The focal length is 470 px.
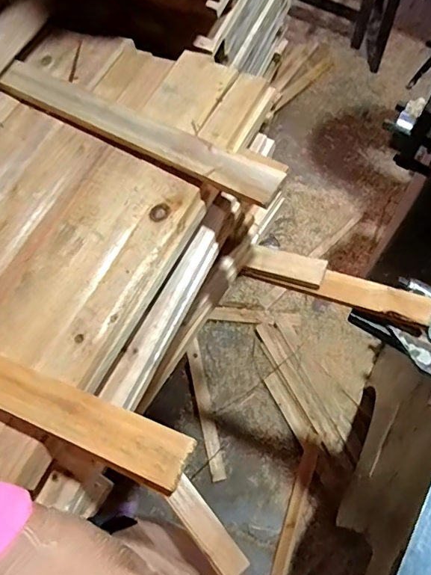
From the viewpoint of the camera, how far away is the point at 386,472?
28.77 inches

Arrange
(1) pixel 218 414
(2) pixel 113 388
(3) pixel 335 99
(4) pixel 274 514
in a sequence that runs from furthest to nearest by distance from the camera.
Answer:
1. (3) pixel 335 99
2. (1) pixel 218 414
3. (4) pixel 274 514
4. (2) pixel 113 388

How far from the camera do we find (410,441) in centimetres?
70.6

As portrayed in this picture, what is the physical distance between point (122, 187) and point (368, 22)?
1.71 meters

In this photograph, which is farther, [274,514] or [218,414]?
[218,414]

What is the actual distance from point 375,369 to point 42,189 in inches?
44.15

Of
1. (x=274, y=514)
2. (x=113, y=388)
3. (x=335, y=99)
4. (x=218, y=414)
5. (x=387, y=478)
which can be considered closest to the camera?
(x=113, y=388)

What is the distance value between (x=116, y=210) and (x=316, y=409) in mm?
1009

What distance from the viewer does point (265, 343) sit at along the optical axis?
143.1 centimetres

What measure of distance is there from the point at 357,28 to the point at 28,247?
1787 mm

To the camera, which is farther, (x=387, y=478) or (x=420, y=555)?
(x=387, y=478)

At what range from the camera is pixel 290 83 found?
5.955 feet

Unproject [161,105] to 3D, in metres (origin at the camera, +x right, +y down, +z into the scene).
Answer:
(-0.062, -0.212, 0.565)

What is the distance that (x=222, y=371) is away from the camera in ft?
4.57

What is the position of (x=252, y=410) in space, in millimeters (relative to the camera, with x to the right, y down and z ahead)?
(109, 363, 1353)

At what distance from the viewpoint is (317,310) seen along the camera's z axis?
1.48 m

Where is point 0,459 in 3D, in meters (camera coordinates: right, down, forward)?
(-0.182, 0.146, 0.399)

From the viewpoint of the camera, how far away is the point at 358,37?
1.84 metres

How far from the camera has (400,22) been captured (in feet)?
6.57

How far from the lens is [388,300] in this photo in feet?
1.99

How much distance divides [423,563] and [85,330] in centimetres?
45.9

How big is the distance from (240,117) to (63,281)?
0.26 meters
